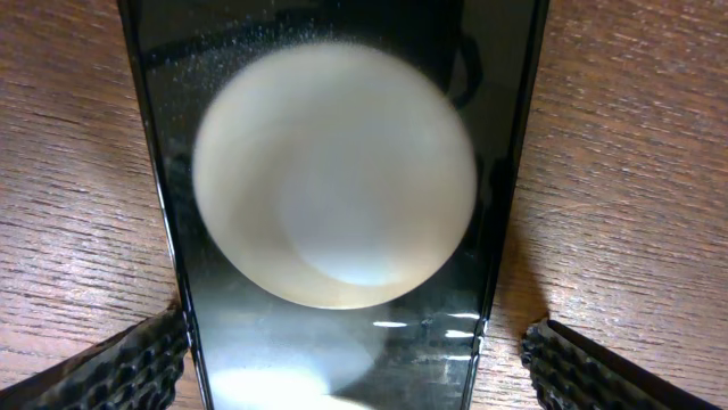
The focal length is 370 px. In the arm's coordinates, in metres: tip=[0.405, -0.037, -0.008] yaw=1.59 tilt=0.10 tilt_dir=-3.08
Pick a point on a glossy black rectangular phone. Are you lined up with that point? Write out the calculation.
Glossy black rectangular phone: pixel (385, 357)
Spot straight below the gripper: (360, 335)
Gap right in the picture ≈ 0.007 m
Gap up in the picture ≈ -0.007 m
Picture right, in the arm's axes = (cos(yaw), sin(yaw)) = (cos(1.59), sin(1.59)) = (-0.019, 1.000)
Picture up, in the arm's axes = (-sin(yaw), cos(yaw)) = (-1.000, -0.019)
Move = gap right × picture right + gap up × picture up = 0.007 × (-0.019, 1.000) + (-0.007) × (-1.000, -0.019) = (0.007, 0.007) m
Goal = tip + move = (0.405, -0.037) + (0.007, 0.007) = (0.412, -0.030) m
Length of the move = √(0.007² + 0.007²) = 0.010 m
Lined up (within 0.02 m)? 0.010 < 0.02, so yes
